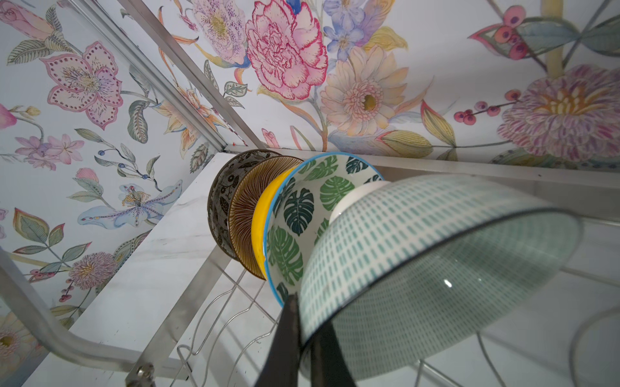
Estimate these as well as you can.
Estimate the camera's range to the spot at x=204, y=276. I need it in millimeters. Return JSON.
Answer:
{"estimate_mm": 258}
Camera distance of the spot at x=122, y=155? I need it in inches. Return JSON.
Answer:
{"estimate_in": 22.0}
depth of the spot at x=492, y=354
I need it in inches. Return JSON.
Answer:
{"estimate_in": 5.6}
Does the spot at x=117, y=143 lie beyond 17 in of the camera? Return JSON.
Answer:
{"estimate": true}
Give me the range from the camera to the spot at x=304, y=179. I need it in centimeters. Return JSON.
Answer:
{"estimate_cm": 16.5}
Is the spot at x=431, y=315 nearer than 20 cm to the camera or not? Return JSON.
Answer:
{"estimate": true}
